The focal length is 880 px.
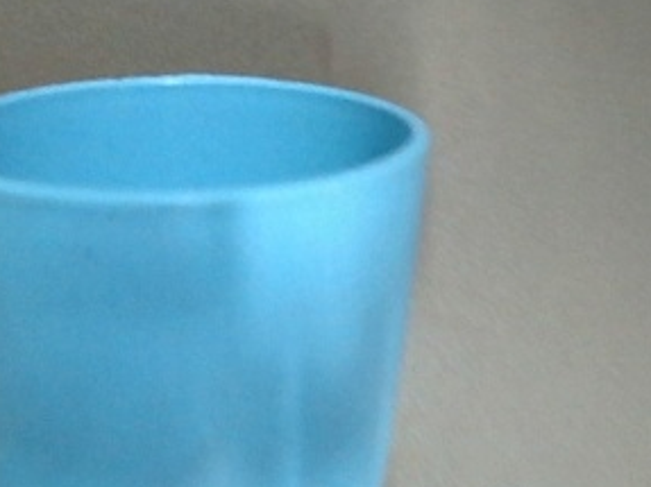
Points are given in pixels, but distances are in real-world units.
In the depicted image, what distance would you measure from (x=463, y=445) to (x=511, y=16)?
95 mm

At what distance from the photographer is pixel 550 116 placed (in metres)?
0.188

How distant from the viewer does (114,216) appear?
11.1cm

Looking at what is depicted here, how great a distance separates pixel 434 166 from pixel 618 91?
0.043 metres

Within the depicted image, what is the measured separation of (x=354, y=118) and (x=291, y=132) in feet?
0.043

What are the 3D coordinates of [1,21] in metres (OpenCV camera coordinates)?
(-0.064, -0.044, 0.167)

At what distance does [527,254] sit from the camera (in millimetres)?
194

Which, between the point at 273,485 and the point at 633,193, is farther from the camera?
the point at 633,193

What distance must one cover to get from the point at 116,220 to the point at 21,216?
1.3 centimetres

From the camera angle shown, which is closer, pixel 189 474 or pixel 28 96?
pixel 189 474

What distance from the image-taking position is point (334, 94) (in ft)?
0.572

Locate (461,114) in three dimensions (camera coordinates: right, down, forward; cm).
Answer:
(2.8, -2.7, 18.5)

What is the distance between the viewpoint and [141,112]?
0.547ft

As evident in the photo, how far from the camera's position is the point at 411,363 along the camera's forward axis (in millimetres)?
197

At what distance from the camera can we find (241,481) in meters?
0.131

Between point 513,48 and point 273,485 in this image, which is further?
point 513,48

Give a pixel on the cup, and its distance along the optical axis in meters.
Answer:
[178, 372], 0.121 meters

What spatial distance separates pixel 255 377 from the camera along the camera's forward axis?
126 mm
